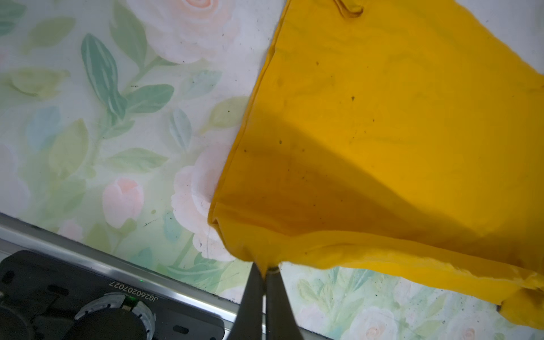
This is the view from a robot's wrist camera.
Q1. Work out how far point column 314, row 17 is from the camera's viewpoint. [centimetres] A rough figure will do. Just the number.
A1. 20

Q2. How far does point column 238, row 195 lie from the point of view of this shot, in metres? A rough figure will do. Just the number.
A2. 0.20

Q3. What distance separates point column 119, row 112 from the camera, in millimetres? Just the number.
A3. 167

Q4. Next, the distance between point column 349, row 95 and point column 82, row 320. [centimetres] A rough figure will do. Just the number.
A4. 32

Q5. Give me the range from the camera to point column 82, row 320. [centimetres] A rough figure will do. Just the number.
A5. 16

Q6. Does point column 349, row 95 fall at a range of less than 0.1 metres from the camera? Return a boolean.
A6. False

